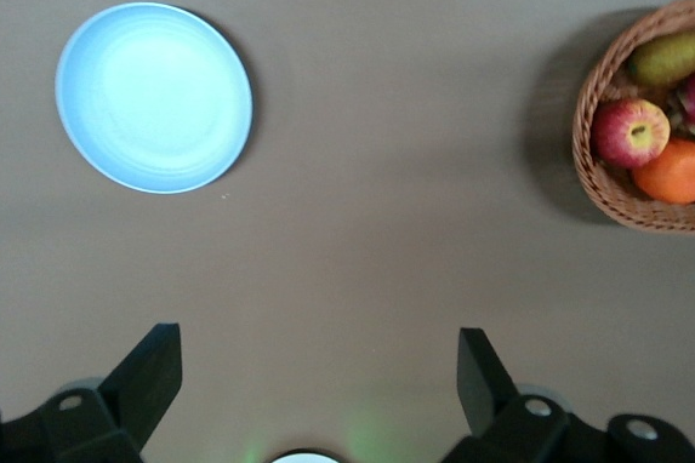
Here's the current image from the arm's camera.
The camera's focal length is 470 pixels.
After mirroring the image top-to-bottom, is the blue plate @ <154, 96> on the right or left side? Format: JSON
Answer:
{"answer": "left"}
If the gripper is at the image centre, which way, left or right, must it move in the image to reach the apple @ <631, 133>? Format: JSON
Answer:
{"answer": "right"}
